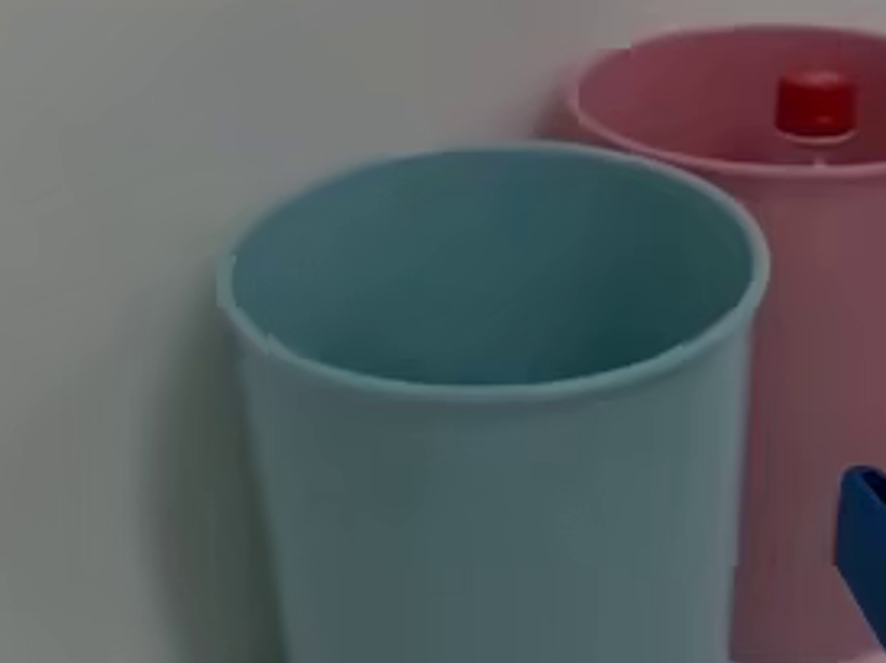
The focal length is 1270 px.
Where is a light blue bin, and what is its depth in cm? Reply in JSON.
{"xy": [496, 544], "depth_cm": 34.1}
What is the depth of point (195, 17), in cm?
40.7
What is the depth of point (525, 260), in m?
0.467
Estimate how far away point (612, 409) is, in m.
0.326
